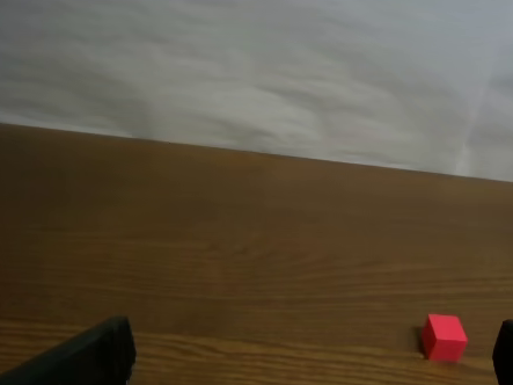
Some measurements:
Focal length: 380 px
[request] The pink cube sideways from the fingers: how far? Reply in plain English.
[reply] Maybe 0.098 m to the right.
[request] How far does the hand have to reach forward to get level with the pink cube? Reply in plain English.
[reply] About 0.156 m along the axis.
